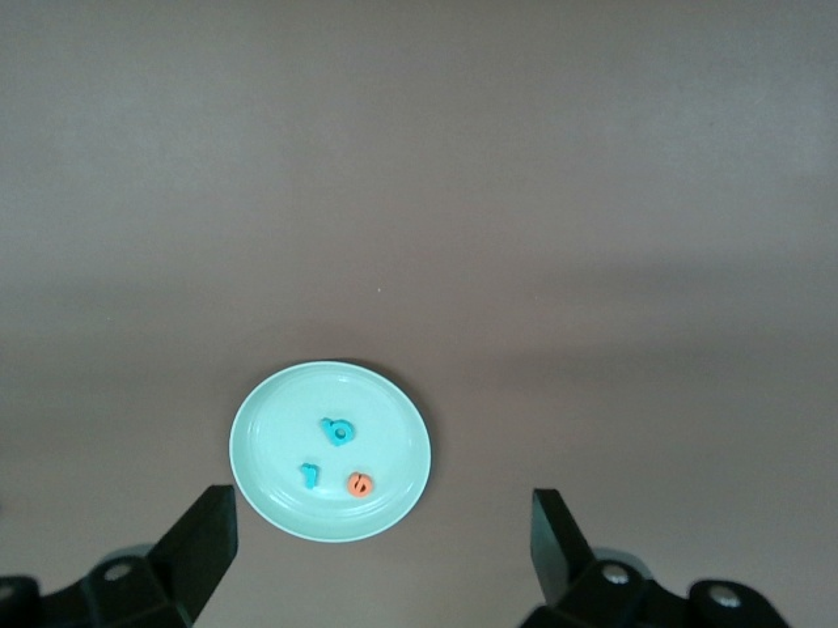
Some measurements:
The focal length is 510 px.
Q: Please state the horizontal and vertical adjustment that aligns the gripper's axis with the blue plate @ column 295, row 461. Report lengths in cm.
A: It's 11.6 cm left and 13.0 cm down.
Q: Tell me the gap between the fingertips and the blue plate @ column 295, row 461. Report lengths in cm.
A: I estimate 38.6 cm.
